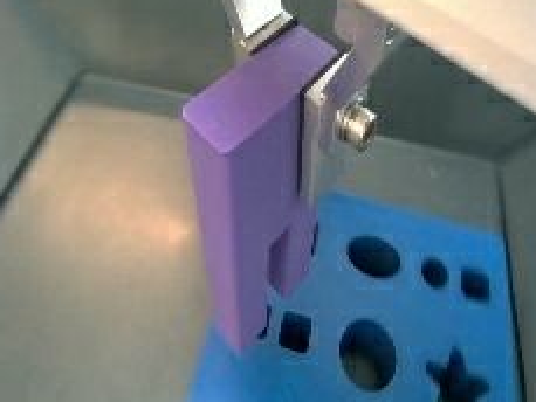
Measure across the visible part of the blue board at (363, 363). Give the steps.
Real span ≈ 23.6 cm
Edges: (200, 363), (513, 363)
Span in the image = 513 - 200 = 313 px
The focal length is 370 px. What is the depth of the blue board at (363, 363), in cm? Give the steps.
Distance = focal length × real span / span in the image = 370 × 23.6 / 313 = 27.9 cm
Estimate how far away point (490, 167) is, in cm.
42.1
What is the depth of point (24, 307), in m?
0.35
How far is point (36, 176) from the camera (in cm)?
41.3
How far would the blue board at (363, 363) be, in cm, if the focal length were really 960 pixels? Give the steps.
Distance = focal length × real span / span in the image = 960 × 23.6 / 313 = 72.4 cm
